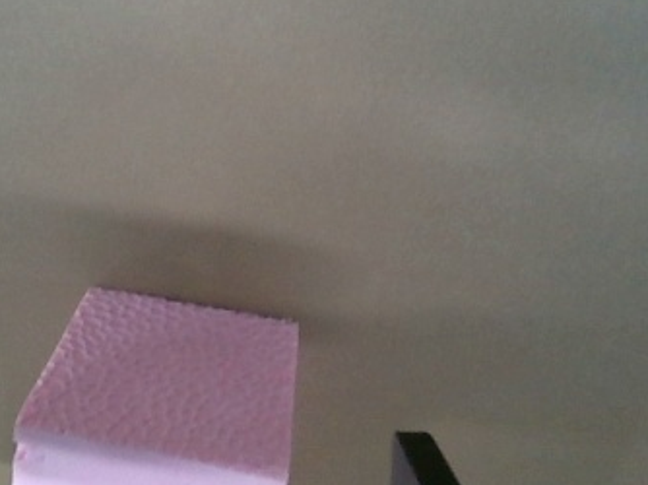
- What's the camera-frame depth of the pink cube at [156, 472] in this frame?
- It's 15.7 centimeters away.
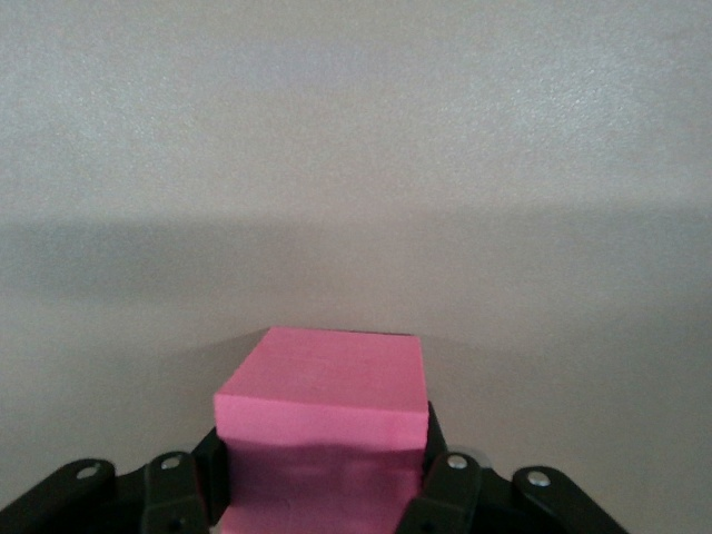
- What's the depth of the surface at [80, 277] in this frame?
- It's 16.9 centimeters away.
